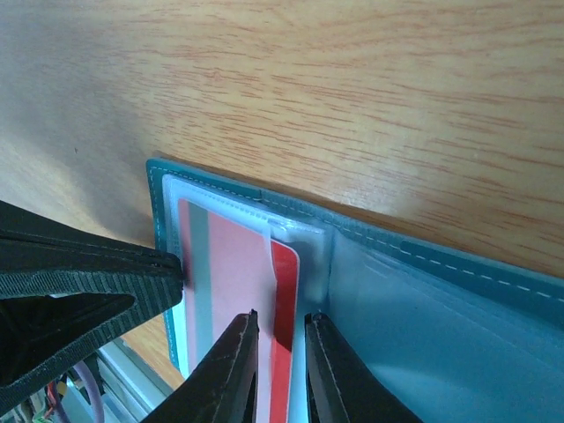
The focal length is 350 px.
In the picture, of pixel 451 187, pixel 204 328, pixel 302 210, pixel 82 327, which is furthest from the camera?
pixel 204 328

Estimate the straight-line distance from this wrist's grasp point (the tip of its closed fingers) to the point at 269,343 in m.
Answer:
0.020

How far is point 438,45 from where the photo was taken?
62 millimetres

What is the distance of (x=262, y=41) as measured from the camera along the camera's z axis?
3.36 inches

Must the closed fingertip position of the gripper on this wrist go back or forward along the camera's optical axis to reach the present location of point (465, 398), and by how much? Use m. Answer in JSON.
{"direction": "back", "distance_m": 0.022}

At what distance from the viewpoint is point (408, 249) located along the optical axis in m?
0.075

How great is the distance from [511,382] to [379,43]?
0.233 feet

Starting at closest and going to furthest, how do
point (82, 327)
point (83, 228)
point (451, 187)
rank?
point (451, 187)
point (82, 327)
point (83, 228)

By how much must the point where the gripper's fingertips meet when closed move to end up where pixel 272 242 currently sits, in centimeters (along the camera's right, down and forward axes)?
(-0.3, -2.4, 0.3)

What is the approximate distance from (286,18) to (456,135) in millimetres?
46

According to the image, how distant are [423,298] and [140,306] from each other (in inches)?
3.64

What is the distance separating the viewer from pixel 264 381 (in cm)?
11.9

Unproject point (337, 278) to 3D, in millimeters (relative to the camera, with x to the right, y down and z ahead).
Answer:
(15, 18, 90)

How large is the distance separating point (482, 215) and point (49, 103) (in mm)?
210

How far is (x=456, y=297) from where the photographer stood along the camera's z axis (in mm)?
69

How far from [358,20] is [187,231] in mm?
90

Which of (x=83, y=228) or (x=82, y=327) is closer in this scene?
(x=82, y=327)

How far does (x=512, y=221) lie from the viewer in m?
0.063

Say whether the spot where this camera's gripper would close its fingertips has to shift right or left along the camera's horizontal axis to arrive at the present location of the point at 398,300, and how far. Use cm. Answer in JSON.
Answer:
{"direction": "right", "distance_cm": 2.7}

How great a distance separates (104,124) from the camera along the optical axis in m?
0.152

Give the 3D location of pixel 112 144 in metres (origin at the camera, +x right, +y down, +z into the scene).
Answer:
(-0.074, -0.029, 0.153)

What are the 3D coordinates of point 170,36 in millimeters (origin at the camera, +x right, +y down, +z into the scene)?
(-34, -53, 106)

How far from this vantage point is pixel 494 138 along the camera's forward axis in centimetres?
6.0

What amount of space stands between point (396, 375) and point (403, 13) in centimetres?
8.0

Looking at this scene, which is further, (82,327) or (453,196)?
(82,327)

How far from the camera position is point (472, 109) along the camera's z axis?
61 millimetres
